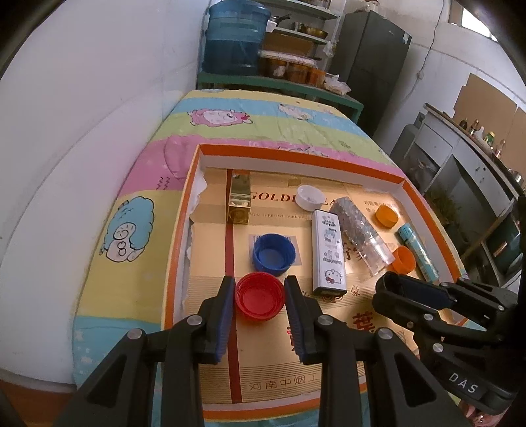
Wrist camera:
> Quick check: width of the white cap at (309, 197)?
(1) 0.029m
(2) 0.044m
1
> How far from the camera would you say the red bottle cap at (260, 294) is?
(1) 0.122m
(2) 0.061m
1
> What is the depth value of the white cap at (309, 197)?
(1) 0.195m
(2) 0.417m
1
